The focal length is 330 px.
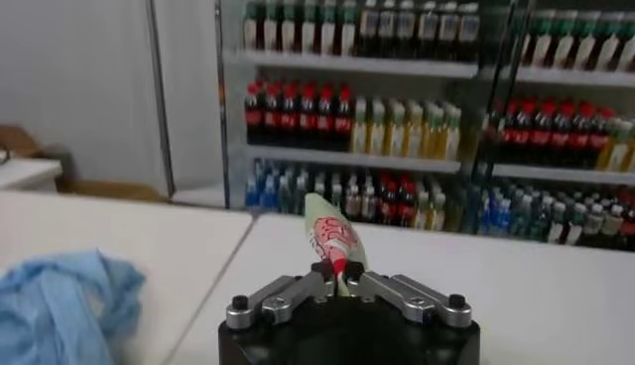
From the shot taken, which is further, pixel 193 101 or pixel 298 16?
pixel 193 101

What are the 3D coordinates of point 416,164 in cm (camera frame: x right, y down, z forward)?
(38.8, -9.3, 129.0)

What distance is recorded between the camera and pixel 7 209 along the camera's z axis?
0.612 m

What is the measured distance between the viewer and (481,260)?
1.826 ft

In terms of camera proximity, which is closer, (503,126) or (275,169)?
(503,126)

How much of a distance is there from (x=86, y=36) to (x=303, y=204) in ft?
5.281

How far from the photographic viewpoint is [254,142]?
135.5 centimetres

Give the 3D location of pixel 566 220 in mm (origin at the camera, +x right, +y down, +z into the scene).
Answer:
(1028, 137, 1342)

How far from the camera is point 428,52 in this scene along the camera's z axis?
3.970 feet

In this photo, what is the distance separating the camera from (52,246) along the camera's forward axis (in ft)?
1.702

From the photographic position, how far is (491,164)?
1187 mm

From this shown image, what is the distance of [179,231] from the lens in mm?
582

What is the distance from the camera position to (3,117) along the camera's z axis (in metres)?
2.065

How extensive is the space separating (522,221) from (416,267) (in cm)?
107.1

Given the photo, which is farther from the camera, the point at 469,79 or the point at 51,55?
the point at 51,55

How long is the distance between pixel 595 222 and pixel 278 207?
1298 mm

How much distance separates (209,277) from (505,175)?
3.966 ft
